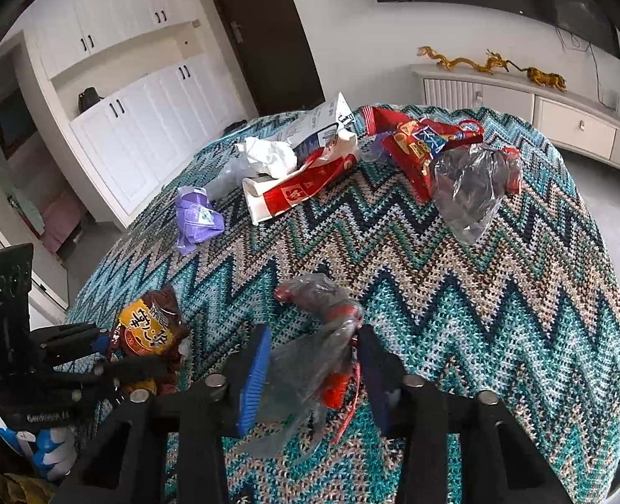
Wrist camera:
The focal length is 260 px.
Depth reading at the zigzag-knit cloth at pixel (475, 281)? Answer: Approx. 0.138 m
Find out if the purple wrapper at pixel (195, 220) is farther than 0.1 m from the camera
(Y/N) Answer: Y
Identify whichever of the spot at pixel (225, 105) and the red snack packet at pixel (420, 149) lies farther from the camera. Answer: The spot at pixel (225, 105)
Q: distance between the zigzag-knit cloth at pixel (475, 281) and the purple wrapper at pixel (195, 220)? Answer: Approx. 0.224 m
